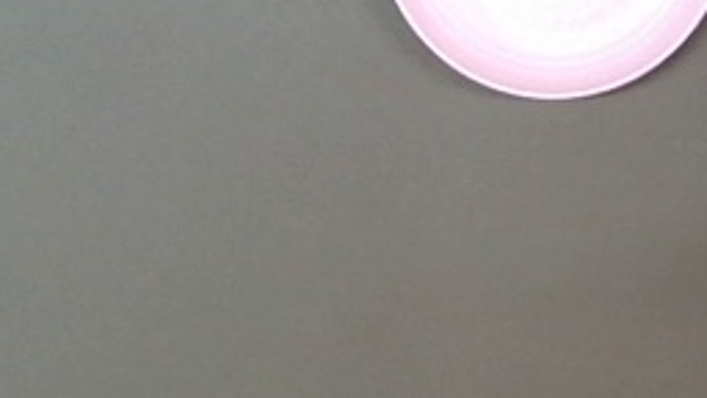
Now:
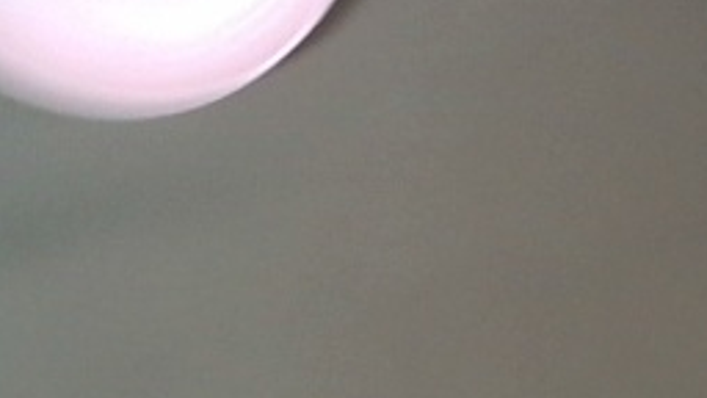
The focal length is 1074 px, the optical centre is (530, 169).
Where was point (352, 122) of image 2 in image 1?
[641, 151]
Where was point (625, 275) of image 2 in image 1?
out of view
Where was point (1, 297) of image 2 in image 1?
[330, 222]
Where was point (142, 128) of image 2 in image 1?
[489, 117]
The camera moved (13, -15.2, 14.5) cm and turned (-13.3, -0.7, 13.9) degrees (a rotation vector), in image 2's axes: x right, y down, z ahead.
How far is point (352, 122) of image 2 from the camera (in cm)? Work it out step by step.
Match in image 1: (641, 151)
Lens distortion: small
With the camera's turn undone = (641, 151) rotated by (13.3, 0.7, -13.9) degrees = (619, -131)
Disparity in x = 619 − 352 = 267 px
Pixels from centre = 619 − 530 = 89 px
Depth = (focal length × move right − pixels from centre × move ahead) / disparity = (1074 × 13 − 89 × 14.5) / 267 = (13962 − 1290.5) / 267 = 12671.5 / 267 = 47.5 cm
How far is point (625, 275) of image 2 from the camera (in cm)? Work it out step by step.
Match in image 1: out of view, so can't triangulate
Estimated depth ≈ 51.0 cm
